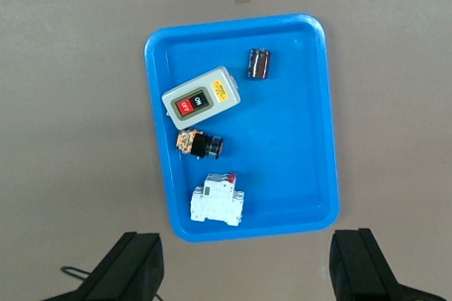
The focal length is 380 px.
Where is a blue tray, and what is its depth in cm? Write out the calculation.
Position in the image: (278, 135)
Edge pixels: (232, 21), (255, 236)
Size in the image = sqrt((255 - 232)**2 + (236 - 21)**2) = 216 px
Actual size ~ 32.9 cm
Depth = focal length * actual size / size in the image = 380 * 32.9 / 216 = 57.9 cm
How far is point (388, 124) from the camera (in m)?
0.605
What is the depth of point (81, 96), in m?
0.595
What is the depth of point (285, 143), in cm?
60.7
